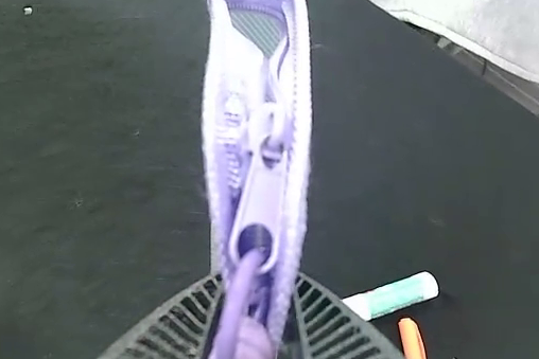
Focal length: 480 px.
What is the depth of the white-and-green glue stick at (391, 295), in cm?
33.8
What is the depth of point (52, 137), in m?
0.38
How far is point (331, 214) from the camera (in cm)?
39.5
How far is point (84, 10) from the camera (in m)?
0.44
